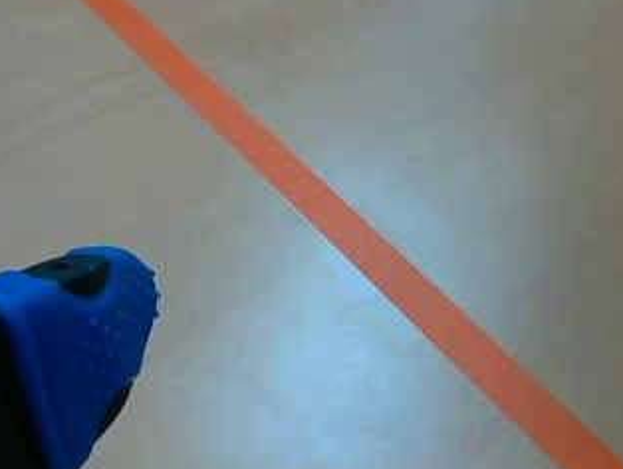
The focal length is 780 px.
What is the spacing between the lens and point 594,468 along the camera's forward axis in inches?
10.85

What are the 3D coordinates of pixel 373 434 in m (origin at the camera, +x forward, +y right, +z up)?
(0.290, 0.024, -0.075)

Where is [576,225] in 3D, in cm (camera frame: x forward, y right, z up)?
(34.1, 11.9, 0.4)

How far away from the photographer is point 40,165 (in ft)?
1.252

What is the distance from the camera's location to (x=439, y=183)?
0.360 meters

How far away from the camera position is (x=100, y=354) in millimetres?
100

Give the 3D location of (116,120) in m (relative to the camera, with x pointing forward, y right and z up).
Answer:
(0.397, -0.095, 0.056)

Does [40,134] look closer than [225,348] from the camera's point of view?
No

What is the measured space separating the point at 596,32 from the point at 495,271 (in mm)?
174

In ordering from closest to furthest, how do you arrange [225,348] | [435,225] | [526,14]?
[225,348] < [435,225] < [526,14]

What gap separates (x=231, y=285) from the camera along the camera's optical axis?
334 millimetres

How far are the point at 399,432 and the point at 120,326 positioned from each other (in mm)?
206

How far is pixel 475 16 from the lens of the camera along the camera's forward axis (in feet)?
1.409

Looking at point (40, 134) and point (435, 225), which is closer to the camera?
point (435, 225)

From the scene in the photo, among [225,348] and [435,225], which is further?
[435,225]

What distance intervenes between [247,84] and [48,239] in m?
0.125

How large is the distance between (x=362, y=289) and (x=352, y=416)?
57 mm

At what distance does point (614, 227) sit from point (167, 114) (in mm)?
221

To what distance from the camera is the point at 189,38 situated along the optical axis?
43.1 centimetres

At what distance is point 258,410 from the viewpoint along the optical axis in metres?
0.300

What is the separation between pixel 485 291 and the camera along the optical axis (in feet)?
1.064

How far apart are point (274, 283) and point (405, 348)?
0.206 ft

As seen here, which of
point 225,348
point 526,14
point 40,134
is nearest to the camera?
point 225,348
